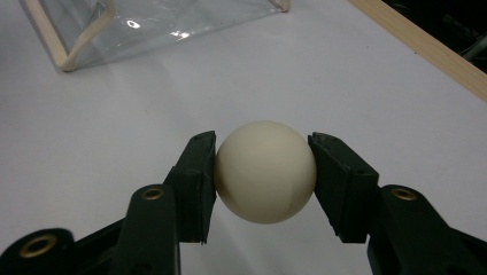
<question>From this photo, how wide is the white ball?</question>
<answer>1.3 inches</answer>
